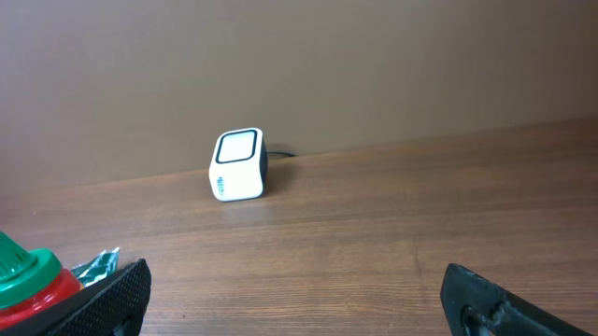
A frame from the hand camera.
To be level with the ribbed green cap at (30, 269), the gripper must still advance 12.3 centimeters.
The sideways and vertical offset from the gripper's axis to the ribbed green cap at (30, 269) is 22.7 centimeters to the left and 11.4 centimeters down.
